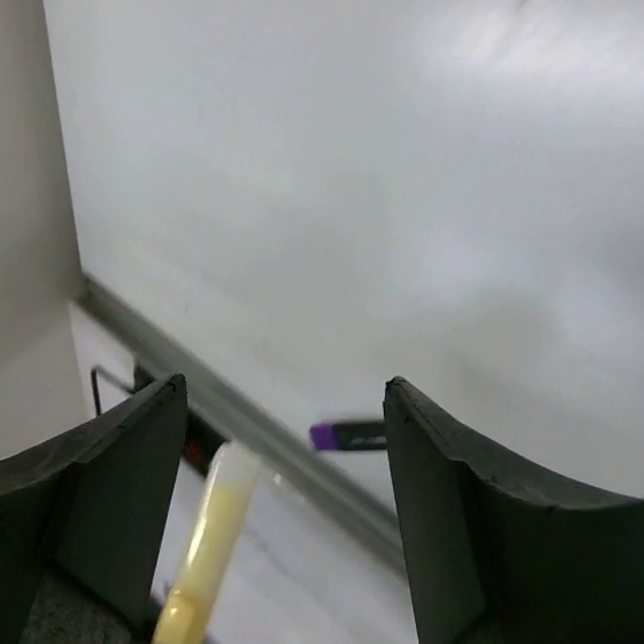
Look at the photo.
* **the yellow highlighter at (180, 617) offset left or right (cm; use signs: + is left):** 5.7
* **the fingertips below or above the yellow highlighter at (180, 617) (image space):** above
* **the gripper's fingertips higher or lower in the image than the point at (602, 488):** higher
